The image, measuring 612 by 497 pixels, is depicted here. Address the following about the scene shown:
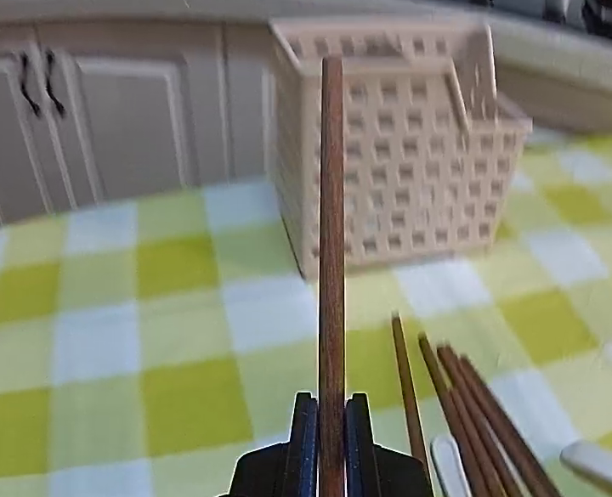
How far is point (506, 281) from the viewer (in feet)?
1.13

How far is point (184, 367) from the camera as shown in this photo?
0.942ft

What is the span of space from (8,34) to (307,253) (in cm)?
82.1

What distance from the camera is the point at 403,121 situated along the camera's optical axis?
278 millimetres

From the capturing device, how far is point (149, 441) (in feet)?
0.82

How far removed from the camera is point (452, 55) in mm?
336

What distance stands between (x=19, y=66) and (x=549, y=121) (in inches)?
34.93

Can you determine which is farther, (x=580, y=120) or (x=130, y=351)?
(x=580, y=120)

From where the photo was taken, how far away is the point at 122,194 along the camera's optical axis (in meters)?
0.95

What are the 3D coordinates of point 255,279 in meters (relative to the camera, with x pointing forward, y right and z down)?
(0.342, -0.033, 0.020)

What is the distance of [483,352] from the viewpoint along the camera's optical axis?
0.30 metres

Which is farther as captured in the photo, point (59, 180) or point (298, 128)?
point (59, 180)

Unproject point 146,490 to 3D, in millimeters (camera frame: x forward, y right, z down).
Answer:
(229, -80, 117)

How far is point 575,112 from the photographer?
1.833 feet

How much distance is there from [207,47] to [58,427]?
58.3cm

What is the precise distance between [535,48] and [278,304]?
0.42 meters

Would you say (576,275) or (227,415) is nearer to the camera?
(227,415)
